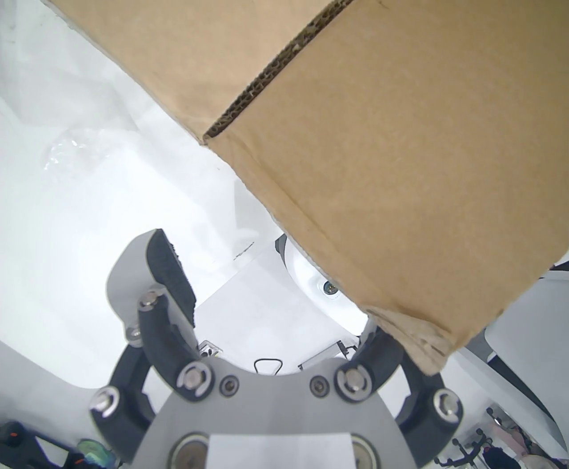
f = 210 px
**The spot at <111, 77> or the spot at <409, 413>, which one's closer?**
The spot at <409, 413>.

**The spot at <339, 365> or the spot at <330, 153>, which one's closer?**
The spot at <339, 365>.

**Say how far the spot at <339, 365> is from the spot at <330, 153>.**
7.5 centimetres.

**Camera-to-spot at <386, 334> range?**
7.5 centimetres.

